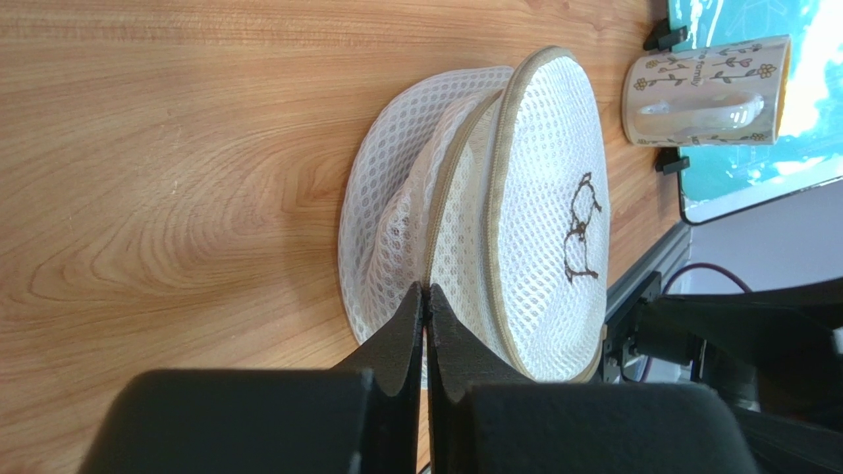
Question: if the hand moves 80 mm straight ahead, does it still fall short of the bag at pixel [524, 197]
Return JSON.
Answer: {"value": false}

Question: distance left right from fingers to the bag at pixel [524, 197], in mm? Return JSON. Use signs: + is right.
Answer: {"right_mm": 39}

